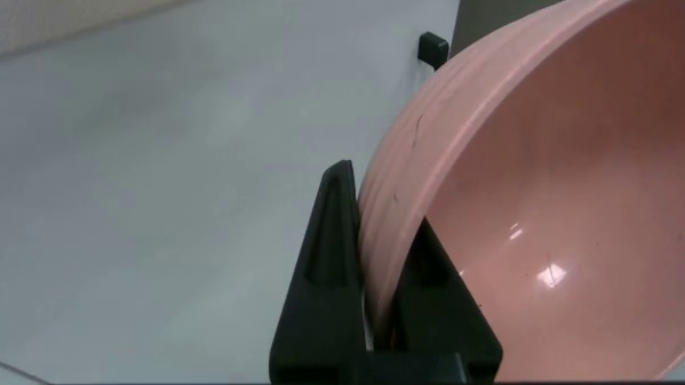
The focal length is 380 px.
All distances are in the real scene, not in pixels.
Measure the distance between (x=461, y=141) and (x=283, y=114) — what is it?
0.203m

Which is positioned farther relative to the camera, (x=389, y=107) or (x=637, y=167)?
(x=389, y=107)

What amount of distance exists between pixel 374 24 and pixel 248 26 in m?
0.100

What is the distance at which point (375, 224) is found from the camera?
83 millimetres

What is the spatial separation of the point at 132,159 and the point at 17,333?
13.1 centimetres

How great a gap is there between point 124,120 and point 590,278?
23.1 cm

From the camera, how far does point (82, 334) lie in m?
0.252

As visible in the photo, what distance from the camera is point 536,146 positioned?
0.461 ft

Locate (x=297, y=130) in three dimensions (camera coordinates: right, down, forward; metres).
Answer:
(-0.033, -0.046, 0.277)

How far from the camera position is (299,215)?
1.096 ft

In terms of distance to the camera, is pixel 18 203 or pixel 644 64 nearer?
pixel 644 64

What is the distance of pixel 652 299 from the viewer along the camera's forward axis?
0.476 ft

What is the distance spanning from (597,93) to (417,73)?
21.9 cm

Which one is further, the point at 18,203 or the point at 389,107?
the point at 389,107

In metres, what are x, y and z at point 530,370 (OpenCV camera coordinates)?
(0.072, 0.069, 0.143)

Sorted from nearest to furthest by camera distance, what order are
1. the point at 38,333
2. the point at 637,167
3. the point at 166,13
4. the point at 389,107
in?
the point at 637,167
the point at 166,13
the point at 38,333
the point at 389,107

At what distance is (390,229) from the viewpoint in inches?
3.06

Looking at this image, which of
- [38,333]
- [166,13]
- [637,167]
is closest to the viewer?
[637,167]

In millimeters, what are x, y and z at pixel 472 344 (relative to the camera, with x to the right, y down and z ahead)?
(23, 27, 66)

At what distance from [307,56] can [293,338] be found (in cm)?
21.4

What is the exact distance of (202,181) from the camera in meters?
0.246

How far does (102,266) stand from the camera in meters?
0.233

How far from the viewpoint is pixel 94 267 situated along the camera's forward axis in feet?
0.753
